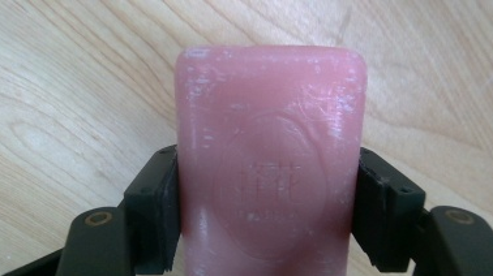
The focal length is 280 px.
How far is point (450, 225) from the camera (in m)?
0.065
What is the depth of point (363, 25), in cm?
10.7
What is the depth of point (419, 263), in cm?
7.0
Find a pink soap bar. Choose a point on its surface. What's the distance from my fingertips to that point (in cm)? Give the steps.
Where the fingertips would meet: pixel (268, 177), depth: about 11.2 cm
Pink soap bar: pixel (270, 169), depth: about 7.7 cm
Forward = object depth - fingertip depth = 7.7 - 11.2 = -3.5 cm
Right of the fingertips: about -0.2 cm
Down from the fingertips: about -0.5 cm
Total distance = sqrt(forward^2 + right^2 + down^2) = sqrt((-3.5)^2 + (-0.2)^2 + (-0.5)^2) = 3.5 cm
